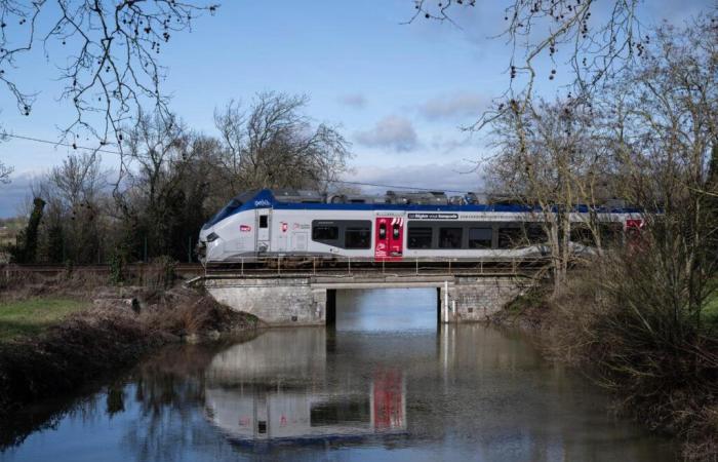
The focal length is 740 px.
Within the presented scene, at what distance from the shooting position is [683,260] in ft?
44.3

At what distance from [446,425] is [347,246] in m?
17.0

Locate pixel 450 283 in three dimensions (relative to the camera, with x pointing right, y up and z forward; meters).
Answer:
(4.10, -2.36, 33.19)

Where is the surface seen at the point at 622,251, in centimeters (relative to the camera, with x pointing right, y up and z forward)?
(547, -42, 1546)

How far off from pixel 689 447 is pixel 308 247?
20.7m

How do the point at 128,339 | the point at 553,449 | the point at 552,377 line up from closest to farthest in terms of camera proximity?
1. the point at 553,449
2. the point at 552,377
3. the point at 128,339

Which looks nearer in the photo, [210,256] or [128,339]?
[128,339]

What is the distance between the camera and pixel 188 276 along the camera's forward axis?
32375 millimetres

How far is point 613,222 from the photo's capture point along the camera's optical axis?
20.5 meters

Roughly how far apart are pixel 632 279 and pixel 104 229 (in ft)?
99.7

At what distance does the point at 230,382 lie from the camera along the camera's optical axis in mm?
20453

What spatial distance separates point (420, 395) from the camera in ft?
60.7

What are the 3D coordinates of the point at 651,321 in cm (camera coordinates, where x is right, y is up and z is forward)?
(539, -167, 1369)

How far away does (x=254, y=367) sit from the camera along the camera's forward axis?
22.9 metres

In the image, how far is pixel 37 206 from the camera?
33094mm

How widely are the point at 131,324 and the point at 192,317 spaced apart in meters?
3.65

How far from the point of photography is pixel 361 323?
3428cm

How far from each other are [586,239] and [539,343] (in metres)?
4.09

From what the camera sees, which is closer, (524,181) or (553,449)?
(553,449)

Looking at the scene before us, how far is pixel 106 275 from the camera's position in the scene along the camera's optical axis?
30797mm

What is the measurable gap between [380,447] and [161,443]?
13.6 feet

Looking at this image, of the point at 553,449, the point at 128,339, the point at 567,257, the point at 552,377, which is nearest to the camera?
the point at 553,449
